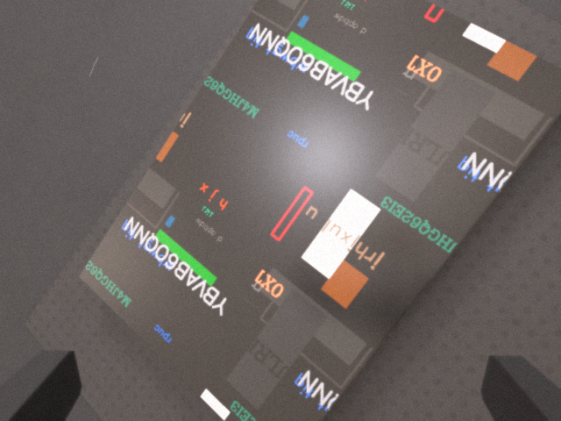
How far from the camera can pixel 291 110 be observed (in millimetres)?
203

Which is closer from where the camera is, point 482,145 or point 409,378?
point 482,145

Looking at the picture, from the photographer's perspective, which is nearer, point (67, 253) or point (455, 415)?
point (455, 415)

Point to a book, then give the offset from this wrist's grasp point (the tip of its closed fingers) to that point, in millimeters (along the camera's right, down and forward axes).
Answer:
[317, 195], offset (19, -47, 105)

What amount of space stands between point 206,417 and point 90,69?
250 mm

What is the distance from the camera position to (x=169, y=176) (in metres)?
0.22

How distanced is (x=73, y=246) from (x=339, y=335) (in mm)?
197

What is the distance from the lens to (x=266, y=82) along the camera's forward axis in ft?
0.68

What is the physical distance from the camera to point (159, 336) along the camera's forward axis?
0.712 ft

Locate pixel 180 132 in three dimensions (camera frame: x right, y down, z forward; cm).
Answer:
(-5.9, -4.6, 22.1)

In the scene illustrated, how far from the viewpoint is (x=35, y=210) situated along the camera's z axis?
0.912 feet

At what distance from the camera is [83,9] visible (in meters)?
0.28

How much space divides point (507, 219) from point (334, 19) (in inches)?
5.41

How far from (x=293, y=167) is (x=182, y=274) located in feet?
0.29

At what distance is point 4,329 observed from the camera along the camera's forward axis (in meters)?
0.28

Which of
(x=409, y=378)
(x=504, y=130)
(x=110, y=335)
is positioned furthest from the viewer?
(x=110, y=335)

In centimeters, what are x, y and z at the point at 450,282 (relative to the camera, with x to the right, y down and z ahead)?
(8.9, 3.8, 19.6)

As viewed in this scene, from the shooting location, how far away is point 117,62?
0.872 feet
